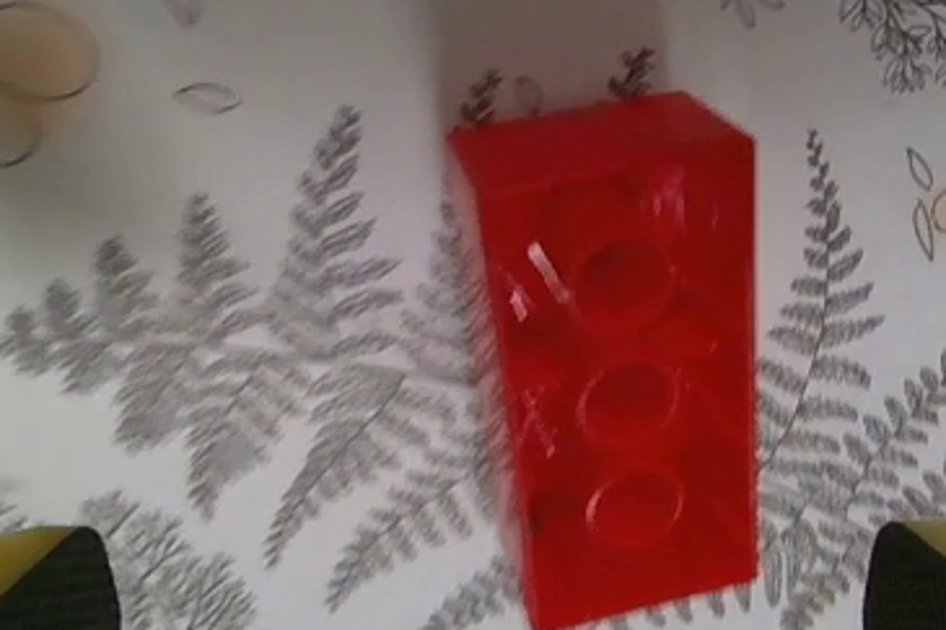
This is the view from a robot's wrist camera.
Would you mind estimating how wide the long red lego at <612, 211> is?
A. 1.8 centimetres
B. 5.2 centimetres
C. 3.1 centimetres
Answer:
C
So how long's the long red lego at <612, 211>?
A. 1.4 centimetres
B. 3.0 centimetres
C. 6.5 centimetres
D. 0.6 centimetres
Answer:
C
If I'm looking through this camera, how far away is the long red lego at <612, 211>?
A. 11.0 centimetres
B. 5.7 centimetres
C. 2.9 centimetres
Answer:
A
